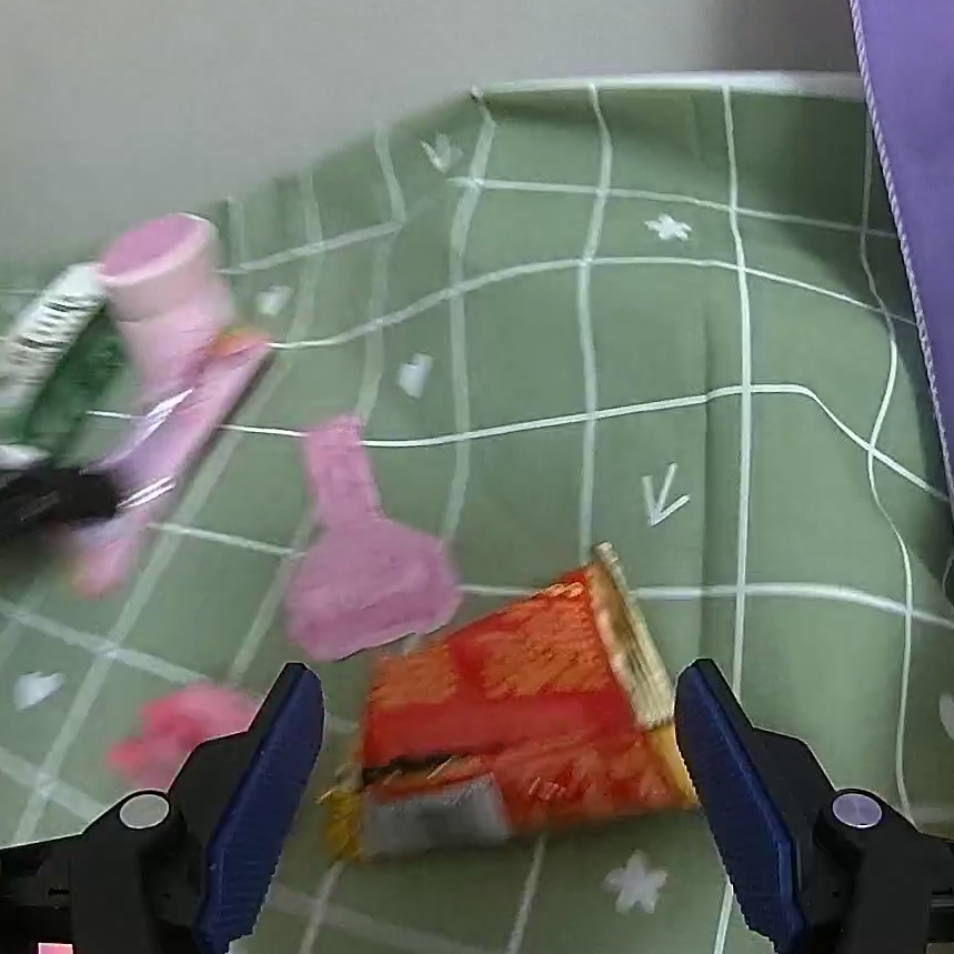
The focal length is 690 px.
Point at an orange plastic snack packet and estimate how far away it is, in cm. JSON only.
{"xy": [524, 721], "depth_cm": 13.4}
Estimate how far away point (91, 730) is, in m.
0.161
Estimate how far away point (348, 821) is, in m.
0.133
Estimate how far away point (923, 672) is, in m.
0.127
